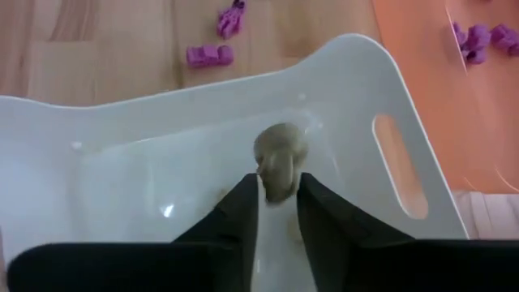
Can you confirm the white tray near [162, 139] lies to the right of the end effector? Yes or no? no
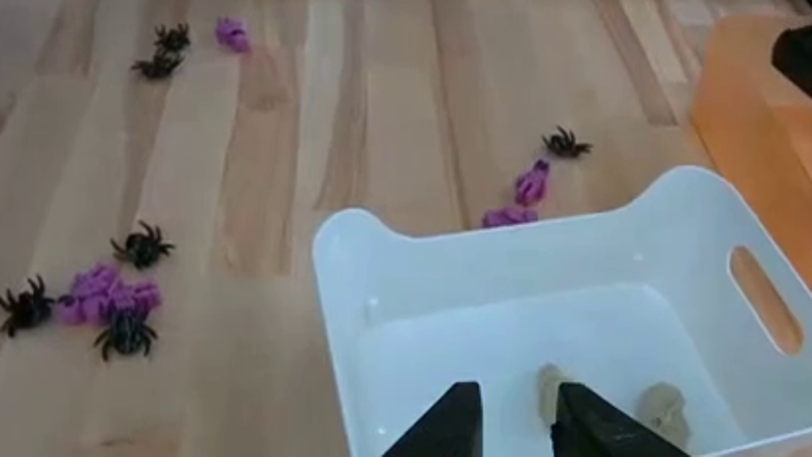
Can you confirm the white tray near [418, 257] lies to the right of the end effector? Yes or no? no
